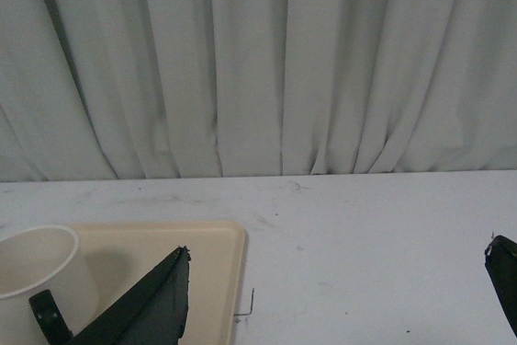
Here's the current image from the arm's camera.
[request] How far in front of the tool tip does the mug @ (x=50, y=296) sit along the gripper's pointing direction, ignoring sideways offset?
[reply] Still 5.5 in.
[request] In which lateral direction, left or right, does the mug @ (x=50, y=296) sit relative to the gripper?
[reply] Left, no doubt.
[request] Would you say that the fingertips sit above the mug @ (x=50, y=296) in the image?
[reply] Yes.
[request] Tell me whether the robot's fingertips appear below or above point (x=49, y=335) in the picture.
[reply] The robot's fingertips appear above point (x=49, y=335) in the picture.
